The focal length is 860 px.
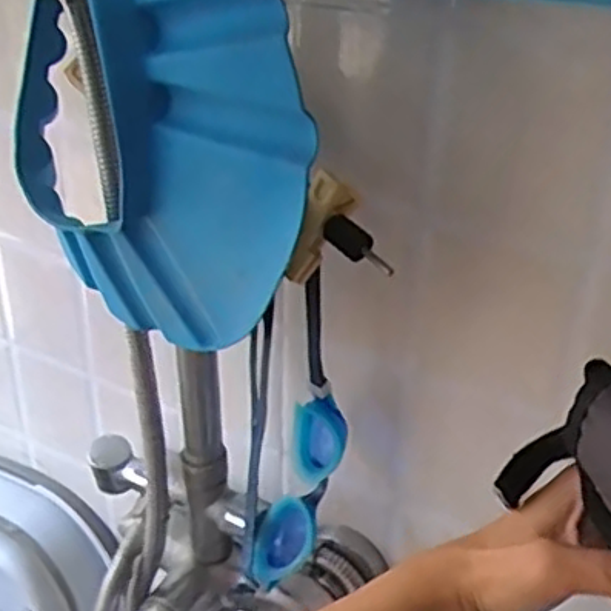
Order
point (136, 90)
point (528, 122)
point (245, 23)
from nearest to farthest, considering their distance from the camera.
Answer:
point (245, 23)
point (136, 90)
point (528, 122)

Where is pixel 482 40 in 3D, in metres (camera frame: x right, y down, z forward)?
(0.080, -0.120, 0.394)

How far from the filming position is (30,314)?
2.832ft

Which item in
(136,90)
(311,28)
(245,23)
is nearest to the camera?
(245,23)

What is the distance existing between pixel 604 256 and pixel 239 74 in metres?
0.196

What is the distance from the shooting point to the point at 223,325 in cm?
42.9

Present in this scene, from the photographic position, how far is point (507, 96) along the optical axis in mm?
408

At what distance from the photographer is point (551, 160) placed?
417 mm

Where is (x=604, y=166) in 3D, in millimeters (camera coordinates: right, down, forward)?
(138, -64, 401)

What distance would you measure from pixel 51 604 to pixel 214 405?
1.134ft

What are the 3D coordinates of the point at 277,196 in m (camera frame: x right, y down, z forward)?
(-0.012, -0.046, 0.363)

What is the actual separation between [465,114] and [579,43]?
0.211 ft

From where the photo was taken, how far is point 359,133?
44.7 centimetres

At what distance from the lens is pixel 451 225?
46.1 centimetres

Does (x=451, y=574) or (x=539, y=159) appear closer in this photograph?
(x=451, y=574)

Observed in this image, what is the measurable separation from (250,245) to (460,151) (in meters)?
0.123

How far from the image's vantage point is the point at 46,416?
718 millimetres

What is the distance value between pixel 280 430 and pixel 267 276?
215 mm

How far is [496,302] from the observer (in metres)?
0.464

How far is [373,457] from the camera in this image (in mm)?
541

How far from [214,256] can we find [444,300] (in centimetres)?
14.1

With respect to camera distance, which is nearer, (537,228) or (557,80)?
(557,80)
